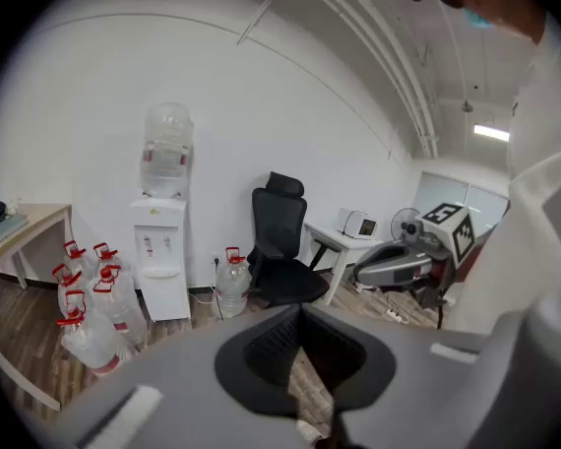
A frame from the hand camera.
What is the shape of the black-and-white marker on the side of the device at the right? Square
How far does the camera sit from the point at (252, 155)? 1104 mm
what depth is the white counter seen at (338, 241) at 1171 mm
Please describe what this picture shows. The picture shows a wide-angle view of a white-walled room with a water dispenser, several large plastic water jugs, a black office chair, a white table and robotic equipment, with grey and black gripper parts in the foreground.
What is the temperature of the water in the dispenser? The temperature of the water cannot be determined from the photo.
